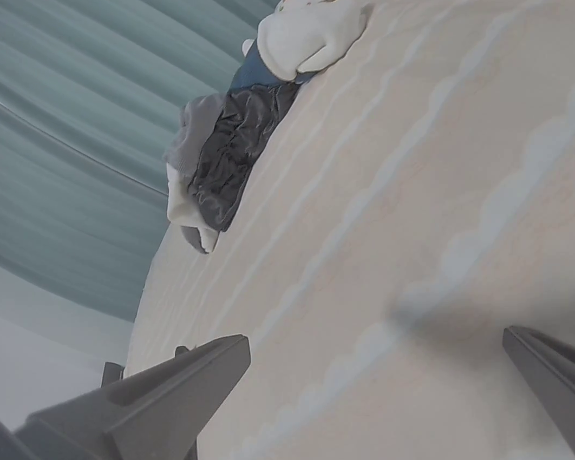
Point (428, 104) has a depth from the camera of 14.6 cm.
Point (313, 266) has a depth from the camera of 19.7 cm.
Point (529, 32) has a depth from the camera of 9.0 cm.
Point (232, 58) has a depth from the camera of 144.1 cm.
